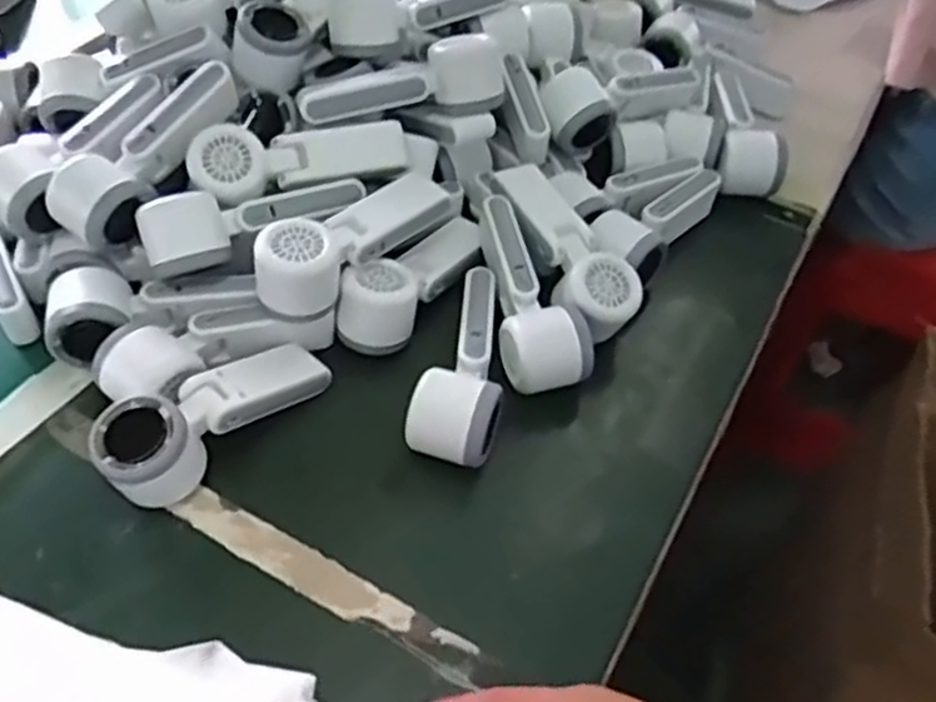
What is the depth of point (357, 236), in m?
0.591
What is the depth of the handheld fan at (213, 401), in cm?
56.1
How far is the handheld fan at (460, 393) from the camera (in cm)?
60.2
